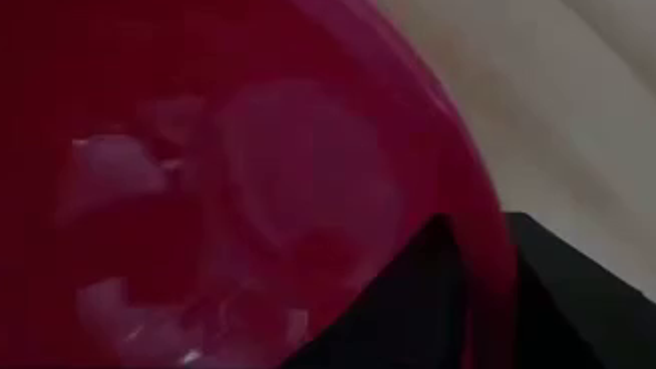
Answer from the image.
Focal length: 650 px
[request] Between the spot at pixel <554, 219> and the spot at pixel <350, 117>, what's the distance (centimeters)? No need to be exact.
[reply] About 6cm.
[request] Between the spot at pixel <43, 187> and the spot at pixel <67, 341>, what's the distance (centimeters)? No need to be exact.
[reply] About 3cm.
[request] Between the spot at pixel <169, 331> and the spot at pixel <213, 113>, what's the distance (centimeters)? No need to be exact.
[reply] About 4cm.
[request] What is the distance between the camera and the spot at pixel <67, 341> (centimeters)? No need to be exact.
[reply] Somewhere near 13cm.
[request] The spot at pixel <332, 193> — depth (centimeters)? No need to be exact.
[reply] Roughly 12cm.
